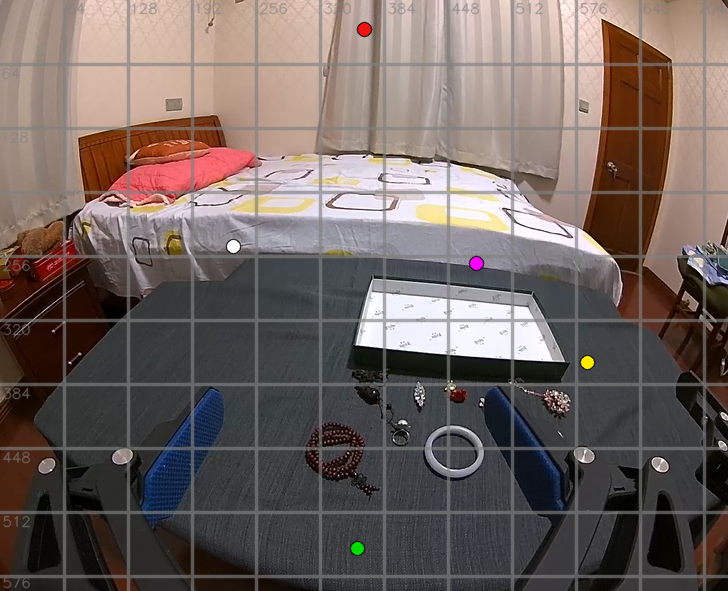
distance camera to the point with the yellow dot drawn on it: 44 centimeters
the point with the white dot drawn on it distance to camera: 86 centimeters
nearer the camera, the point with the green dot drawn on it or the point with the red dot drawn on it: the point with the green dot drawn on it
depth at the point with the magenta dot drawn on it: 78 centimeters
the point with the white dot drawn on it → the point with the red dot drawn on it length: 179 centimeters
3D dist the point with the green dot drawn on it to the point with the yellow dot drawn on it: 47 centimeters
